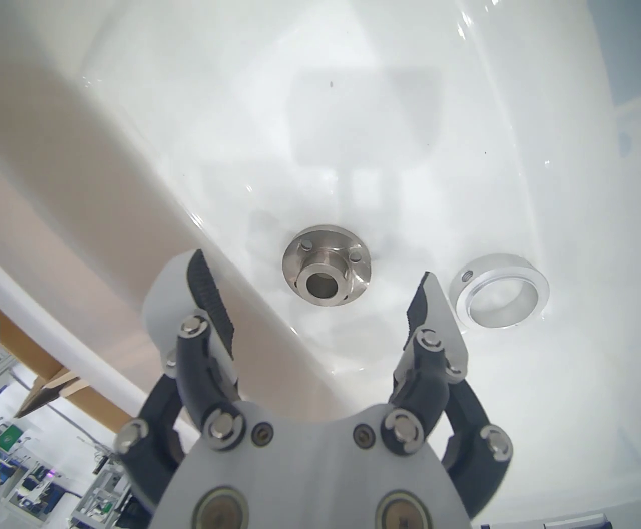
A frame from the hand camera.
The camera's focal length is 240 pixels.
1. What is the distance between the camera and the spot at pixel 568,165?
Looks like 0.105 m.
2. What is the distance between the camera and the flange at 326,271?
Looks like 0.130 m.
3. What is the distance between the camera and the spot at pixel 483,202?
Looks like 0.121 m.
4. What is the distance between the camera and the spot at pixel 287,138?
Looks like 0.124 m.
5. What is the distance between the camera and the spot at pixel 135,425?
Looks like 0.065 m.
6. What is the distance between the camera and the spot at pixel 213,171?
Looks like 0.140 m.
